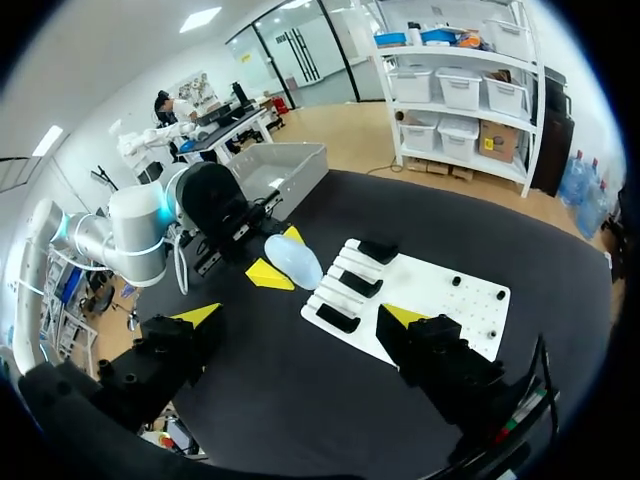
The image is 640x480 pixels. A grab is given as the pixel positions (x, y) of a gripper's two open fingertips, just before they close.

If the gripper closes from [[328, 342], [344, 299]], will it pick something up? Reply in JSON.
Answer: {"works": true}

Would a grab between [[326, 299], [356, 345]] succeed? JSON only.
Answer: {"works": true}

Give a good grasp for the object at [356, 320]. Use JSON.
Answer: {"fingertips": [[332, 334], [348, 309]]}

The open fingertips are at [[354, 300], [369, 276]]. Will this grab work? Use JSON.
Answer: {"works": true}

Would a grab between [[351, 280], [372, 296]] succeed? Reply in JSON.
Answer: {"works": false, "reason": "too_narrow"}

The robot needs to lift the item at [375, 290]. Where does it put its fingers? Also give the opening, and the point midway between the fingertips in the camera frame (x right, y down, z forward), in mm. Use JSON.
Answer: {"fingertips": [[354, 300], [368, 276]], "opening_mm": 41, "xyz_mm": [78, 80, 293]}

